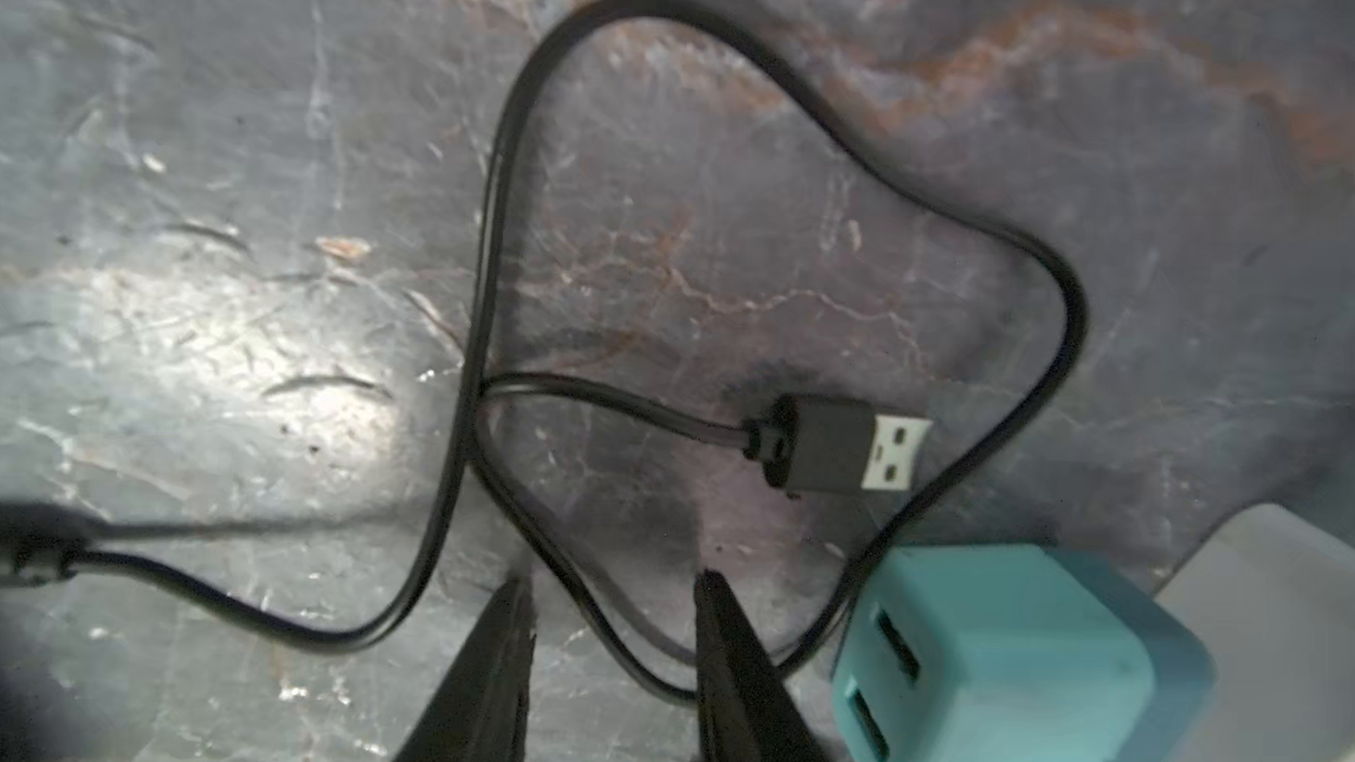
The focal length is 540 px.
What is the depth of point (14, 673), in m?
0.093
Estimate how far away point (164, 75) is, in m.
0.067
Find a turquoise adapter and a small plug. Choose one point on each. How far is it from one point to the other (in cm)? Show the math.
Turquoise adapter: at (1024, 685), depth ≈ 8.2 cm
Small plug: at (825, 443), depth ≈ 8.9 cm
Gap in the image plane ≈ 4.2 cm
Depth gap = 8.9 − 8.2 = 0.7 cm
Distance = √(gap in the image plane² + depth gap²) = √(4.2² + 0.7²) = 4.3 cm
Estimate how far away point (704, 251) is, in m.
0.083
